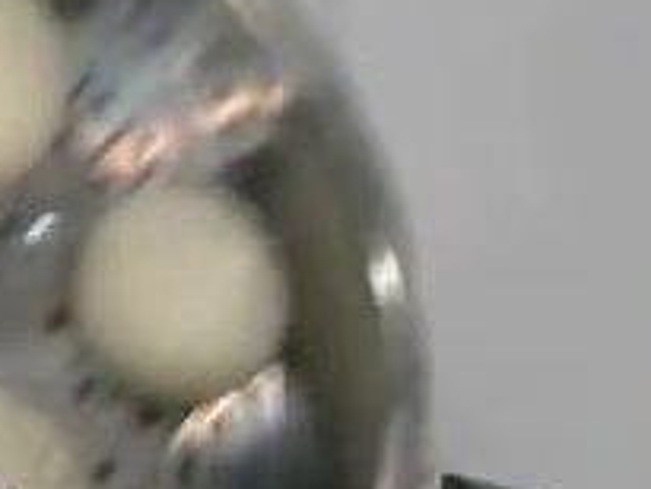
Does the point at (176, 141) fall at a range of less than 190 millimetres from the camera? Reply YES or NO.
NO
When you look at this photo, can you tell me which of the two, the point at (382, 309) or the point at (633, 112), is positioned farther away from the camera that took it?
The more distant is the point at (633, 112).
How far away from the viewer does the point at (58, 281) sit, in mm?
I'd say 345 millimetres.
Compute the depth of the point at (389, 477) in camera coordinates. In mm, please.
Close to 317 millimetres.
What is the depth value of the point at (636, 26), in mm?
The camera is 548 millimetres from the point at (636, 26).
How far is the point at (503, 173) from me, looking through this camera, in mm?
600 millimetres from the camera.
